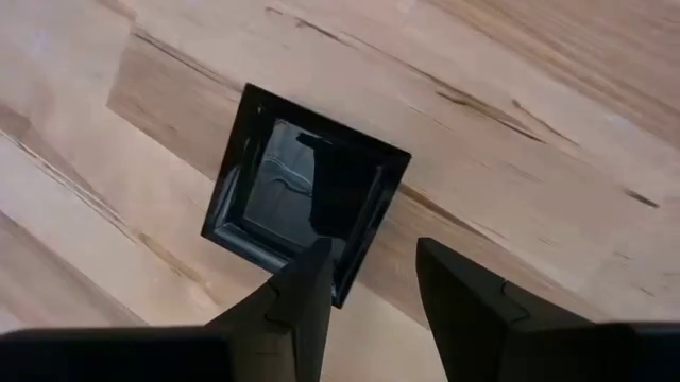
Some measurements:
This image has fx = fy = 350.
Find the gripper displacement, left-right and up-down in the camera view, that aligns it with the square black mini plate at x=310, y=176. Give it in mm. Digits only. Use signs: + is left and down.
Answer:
24, -14
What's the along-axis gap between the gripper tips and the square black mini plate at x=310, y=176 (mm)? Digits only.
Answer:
30
